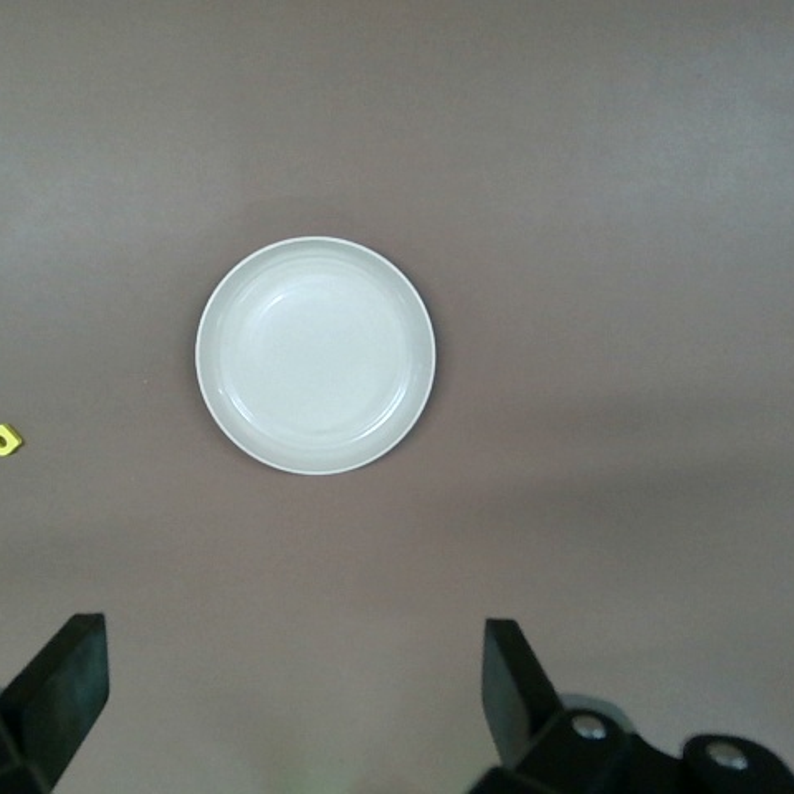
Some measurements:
[request] Relative to the claw's center line in the wrist camera, how far up or down is the pale round plate at pixel [315, 343]?
[reply] Up: 63 millimetres.
[request] How much does the wrist need to advance for the fingertips to be even with the pale round plate at pixel [315, 343]?
[reply] Approximately 397 millimetres.
